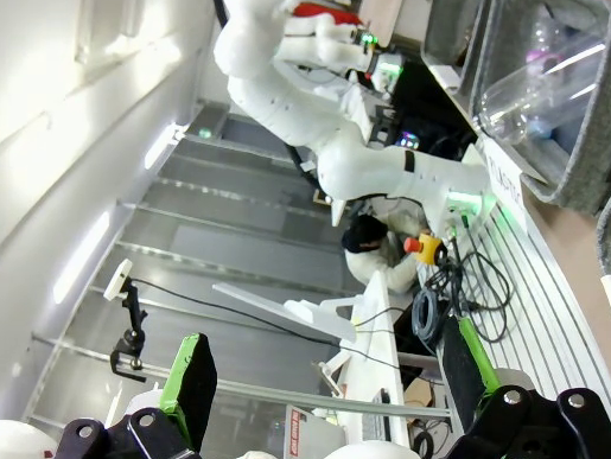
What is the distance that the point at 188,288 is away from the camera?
397.1cm

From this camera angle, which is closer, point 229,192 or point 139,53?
point 139,53

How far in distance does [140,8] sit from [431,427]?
3.588 m

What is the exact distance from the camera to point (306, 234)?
16.579 ft

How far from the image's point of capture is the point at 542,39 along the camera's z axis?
1.695 ft

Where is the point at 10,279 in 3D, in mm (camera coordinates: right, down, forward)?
(-1917, 315, 2337)

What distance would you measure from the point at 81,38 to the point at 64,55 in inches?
8.01

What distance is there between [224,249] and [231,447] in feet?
6.892

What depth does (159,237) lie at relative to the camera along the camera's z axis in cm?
420.8

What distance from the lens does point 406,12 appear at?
1.746 m

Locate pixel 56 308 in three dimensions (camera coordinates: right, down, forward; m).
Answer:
(-2.006, 0.631, 3.045)

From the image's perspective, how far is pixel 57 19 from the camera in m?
2.039

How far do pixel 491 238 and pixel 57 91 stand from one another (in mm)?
2599

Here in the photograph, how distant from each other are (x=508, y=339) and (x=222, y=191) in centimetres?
449.7

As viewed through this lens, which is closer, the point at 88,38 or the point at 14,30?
the point at 14,30

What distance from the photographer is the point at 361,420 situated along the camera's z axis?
1.172 meters

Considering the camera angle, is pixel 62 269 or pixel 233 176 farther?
pixel 233 176

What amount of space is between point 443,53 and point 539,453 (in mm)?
942

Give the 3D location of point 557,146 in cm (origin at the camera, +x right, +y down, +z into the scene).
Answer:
(33.3, -11.2, 50.1)

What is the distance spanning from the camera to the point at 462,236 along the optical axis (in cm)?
100.4

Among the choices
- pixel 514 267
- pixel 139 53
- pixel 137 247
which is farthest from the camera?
pixel 137 247

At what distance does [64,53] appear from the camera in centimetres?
225.6

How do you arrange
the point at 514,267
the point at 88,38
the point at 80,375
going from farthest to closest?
the point at 80,375
the point at 88,38
the point at 514,267
